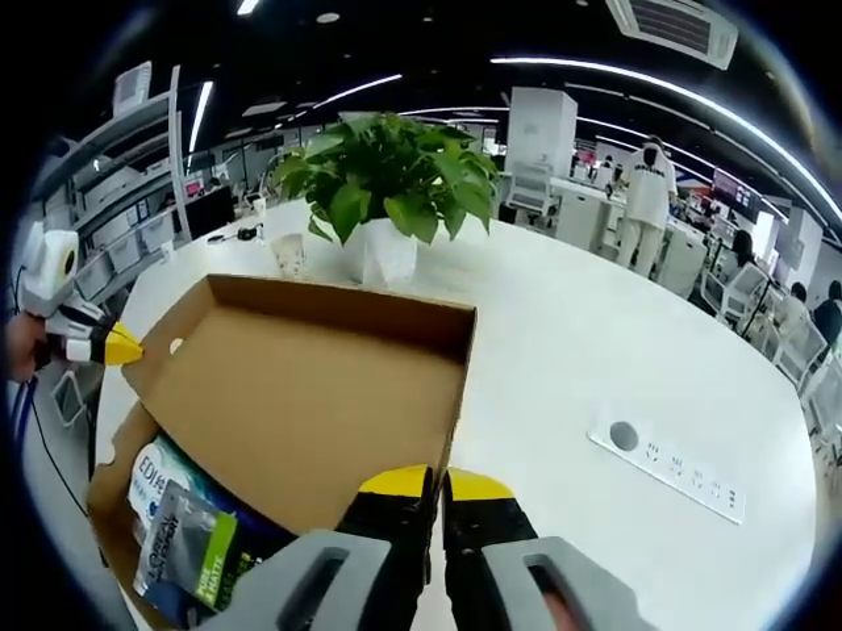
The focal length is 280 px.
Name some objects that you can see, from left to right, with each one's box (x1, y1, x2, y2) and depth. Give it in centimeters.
green potted plant: [275, 114, 499, 280]; 34.8 cm
white office chair: [507, 163, 551, 217]; 255.4 cm
white desk: [550, 176, 626, 208]; 239.8 cm

